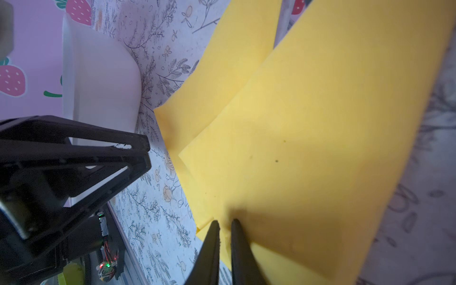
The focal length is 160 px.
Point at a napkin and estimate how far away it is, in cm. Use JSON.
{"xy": [308, 124], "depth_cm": 6.9}
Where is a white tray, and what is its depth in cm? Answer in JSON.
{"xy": [98, 81], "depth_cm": 16.3}
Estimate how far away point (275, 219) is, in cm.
8.1
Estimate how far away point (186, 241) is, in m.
0.149
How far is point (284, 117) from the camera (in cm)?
7.7
